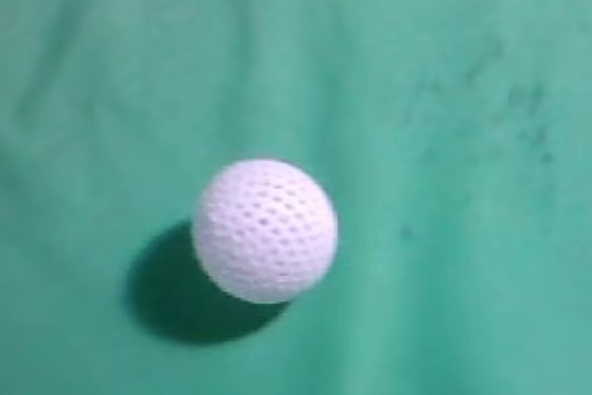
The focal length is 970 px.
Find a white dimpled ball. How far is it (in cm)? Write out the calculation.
Pixel: (265, 227)
Endpoints: (193, 231), (336, 231)
Apparent size = 336 - 193 = 143 px
Actual size ~ 3.8 cm
Distance = focal length * actual size / apparent size = 970 * 3.8 / 143 = 25.8 cm
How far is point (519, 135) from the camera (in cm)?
31.4
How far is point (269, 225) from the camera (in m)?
0.253
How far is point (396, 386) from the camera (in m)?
0.291
